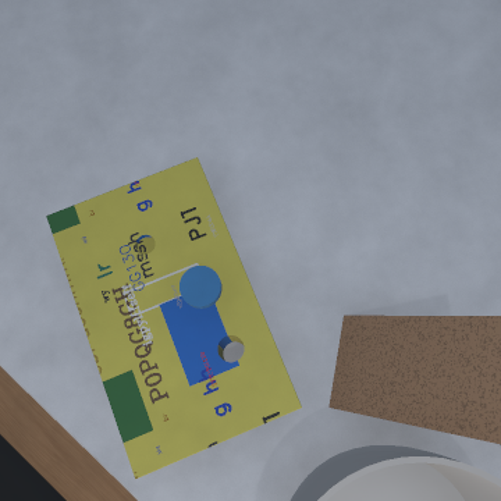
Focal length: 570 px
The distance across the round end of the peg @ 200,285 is 3.2 cm.
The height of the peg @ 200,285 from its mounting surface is 1.1 cm.
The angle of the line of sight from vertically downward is 14°.
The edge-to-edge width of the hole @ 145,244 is 1.6 cm.
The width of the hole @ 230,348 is 2.0 cm.
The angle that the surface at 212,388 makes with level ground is 0°.
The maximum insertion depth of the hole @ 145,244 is 0.7 cm.
